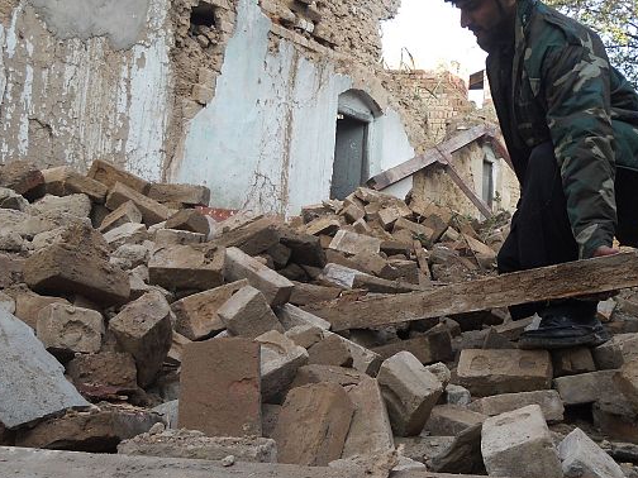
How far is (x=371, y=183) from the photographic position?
11878 mm

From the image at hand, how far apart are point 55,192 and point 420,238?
3.82m

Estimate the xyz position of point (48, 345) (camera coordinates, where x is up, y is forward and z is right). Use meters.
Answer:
(-0.37, 2.51, -0.94)

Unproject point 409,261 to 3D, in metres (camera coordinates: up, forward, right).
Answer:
(-0.17, 5.68, 0.72)

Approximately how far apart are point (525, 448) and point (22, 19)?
594 centimetres

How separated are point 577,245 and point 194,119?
5.82 metres

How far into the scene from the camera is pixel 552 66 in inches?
116

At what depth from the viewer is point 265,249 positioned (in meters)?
4.16

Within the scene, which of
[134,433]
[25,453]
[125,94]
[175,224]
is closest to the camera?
[25,453]

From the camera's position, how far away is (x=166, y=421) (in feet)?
7.36

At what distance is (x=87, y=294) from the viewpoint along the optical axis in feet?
9.53

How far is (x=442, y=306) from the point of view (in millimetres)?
3051

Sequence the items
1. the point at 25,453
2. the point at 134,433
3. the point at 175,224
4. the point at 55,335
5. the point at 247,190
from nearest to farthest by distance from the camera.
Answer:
1. the point at 25,453
2. the point at 134,433
3. the point at 55,335
4. the point at 175,224
5. the point at 247,190

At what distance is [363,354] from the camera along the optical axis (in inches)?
111

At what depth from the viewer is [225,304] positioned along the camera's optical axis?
305cm

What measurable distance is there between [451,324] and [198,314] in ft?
4.19

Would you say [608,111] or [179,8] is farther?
[179,8]

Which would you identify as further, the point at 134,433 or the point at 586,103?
the point at 586,103

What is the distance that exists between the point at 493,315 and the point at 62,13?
16.2ft

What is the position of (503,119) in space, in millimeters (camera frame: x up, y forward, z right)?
(569, 3377, 876)

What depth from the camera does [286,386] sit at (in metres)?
2.49

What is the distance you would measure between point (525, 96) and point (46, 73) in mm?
4789

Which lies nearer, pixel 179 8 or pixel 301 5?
pixel 179 8
